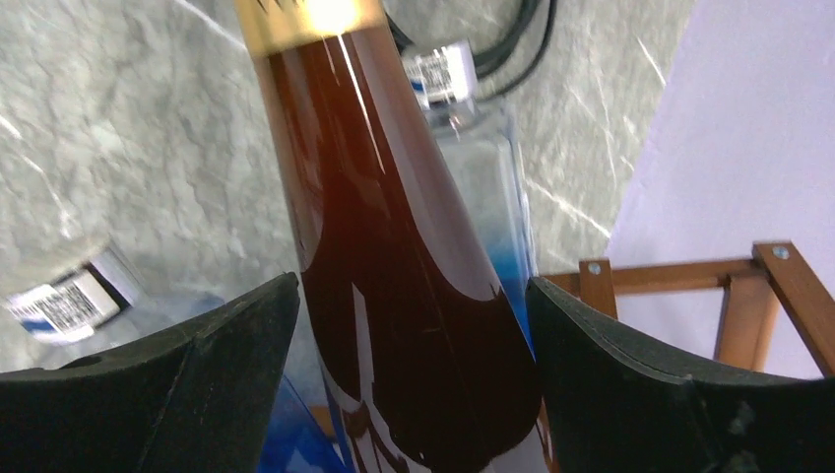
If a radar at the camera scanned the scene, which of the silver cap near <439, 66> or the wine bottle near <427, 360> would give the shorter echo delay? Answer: the wine bottle
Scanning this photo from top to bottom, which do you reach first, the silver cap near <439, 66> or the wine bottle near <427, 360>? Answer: the silver cap
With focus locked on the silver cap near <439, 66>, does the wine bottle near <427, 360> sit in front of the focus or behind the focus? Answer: in front of the focus
